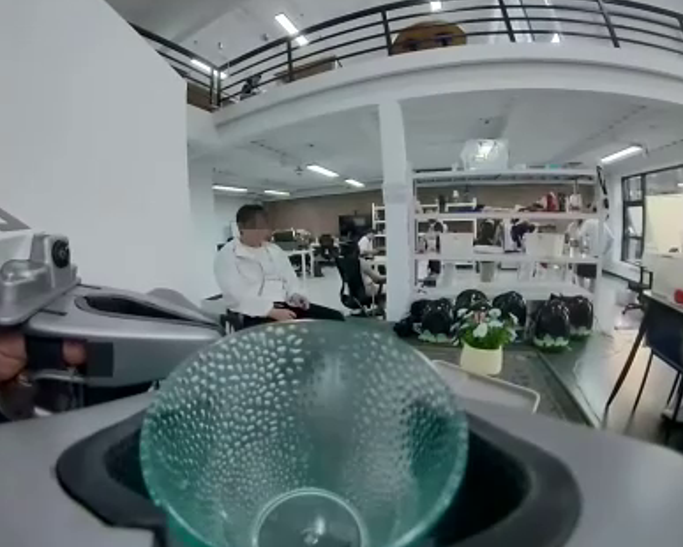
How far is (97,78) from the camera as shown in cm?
70.4

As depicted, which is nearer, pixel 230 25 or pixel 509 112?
pixel 509 112

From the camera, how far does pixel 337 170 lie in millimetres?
5888

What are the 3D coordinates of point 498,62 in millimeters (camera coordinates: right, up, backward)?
(1584, 2001, -2034)

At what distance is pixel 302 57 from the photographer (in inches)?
111.58

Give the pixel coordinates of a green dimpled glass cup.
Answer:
(307, 440)

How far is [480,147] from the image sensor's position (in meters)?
2.396

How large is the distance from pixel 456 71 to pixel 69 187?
3.128 m

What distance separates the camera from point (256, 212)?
162.7 cm

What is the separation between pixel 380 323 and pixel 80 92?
2.969 m

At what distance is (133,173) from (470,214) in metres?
2.671

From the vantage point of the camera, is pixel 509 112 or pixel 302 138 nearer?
pixel 509 112

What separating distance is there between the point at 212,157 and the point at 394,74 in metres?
3.999

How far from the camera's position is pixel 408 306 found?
279.6 cm

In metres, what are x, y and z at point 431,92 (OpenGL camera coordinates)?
(0.937, 1.776, -2.332)

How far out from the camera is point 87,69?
63.9 centimetres

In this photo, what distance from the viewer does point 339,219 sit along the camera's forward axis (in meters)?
7.003

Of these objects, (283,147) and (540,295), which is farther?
(283,147)
